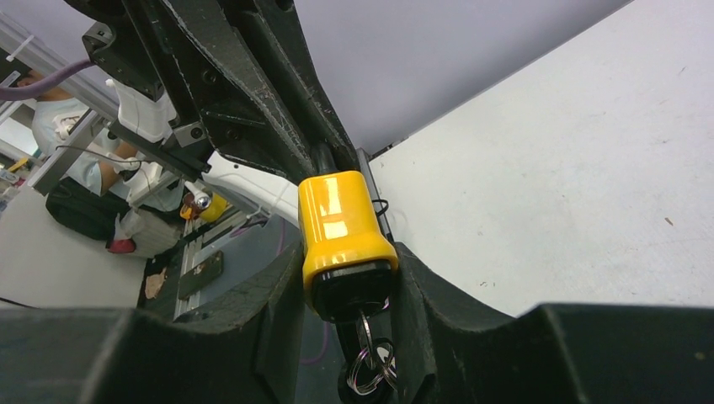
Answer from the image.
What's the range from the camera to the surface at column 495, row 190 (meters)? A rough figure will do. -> It's roughly 0.60 meters from the lens.
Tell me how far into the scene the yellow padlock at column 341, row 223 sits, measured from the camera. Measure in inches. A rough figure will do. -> 4 inches from the camera.
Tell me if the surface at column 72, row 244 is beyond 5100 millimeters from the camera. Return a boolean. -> false
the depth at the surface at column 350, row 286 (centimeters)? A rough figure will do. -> 10 centimeters from the camera.
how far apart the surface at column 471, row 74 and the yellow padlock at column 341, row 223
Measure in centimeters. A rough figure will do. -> Looks like 74 centimeters.
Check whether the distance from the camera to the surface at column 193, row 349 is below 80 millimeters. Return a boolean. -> true
